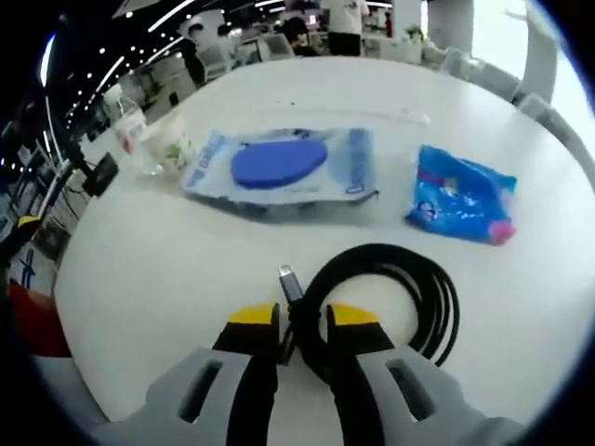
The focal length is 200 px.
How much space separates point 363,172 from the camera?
0.482ft

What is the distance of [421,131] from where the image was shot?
224mm

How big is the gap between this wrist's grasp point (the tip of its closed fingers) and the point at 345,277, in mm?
24

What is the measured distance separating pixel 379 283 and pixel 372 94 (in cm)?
35.3

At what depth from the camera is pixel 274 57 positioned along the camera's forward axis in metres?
1.738

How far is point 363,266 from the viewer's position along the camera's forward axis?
131mm

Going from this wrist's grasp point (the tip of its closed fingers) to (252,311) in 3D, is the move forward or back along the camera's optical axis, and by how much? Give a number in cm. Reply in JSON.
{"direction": "back", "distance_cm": 3.9}

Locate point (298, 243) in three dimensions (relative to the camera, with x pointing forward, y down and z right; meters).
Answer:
(0.153, 0.019, -0.002)

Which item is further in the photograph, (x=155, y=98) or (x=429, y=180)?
(x=155, y=98)

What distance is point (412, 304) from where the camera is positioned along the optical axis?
0.369 ft

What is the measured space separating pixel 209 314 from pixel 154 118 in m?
5.000

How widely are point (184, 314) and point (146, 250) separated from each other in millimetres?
100

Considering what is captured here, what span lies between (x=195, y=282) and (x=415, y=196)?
0.197 m

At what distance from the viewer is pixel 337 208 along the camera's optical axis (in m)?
0.167

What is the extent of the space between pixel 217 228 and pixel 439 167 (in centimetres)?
20.8

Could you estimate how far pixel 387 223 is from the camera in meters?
0.152

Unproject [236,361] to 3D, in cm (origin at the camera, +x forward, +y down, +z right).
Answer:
(5.5, 5.2, -2.4)

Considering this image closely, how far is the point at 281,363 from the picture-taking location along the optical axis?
10.2 centimetres

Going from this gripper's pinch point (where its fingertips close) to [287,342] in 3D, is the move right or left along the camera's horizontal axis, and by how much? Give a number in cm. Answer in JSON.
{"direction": "left", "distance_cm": 2.0}

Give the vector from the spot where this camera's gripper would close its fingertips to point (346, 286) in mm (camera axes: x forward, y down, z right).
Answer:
(1, -9, 20)

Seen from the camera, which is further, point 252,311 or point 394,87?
point 394,87

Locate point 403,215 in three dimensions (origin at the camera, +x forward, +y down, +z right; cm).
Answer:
(15.4, -0.4, 8.7)

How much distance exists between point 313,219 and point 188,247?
12.2 centimetres

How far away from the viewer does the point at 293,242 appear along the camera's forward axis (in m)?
0.154

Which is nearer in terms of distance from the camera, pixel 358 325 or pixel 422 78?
pixel 358 325

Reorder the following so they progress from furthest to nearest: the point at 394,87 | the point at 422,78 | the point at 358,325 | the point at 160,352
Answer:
1. the point at 422,78
2. the point at 394,87
3. the point at 160,352
4. the point at 358,325

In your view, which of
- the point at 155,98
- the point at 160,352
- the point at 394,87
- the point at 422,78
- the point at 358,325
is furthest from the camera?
the point at 155,98
